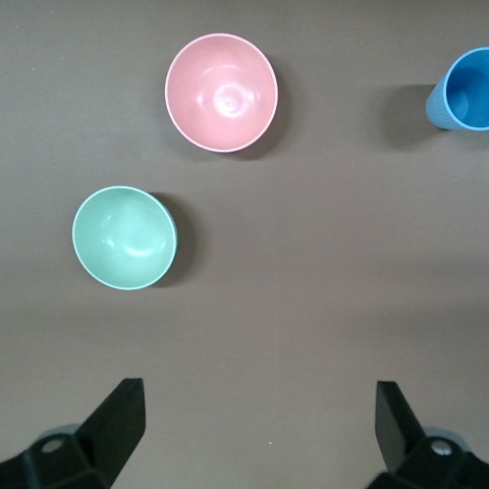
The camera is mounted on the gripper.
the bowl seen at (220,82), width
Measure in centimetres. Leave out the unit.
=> 13.6
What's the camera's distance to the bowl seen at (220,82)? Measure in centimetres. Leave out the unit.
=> 50.4
